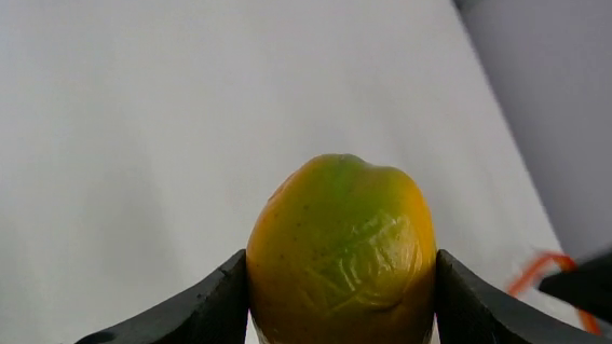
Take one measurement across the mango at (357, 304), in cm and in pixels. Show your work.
Actual size ~ 5.5 cm
Opposite edges: (250, 304), (433, 304)
Size in pixels = 433 - 250 = 183 px
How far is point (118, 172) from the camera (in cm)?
37.4
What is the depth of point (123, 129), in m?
0.388
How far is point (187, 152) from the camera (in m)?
0.416
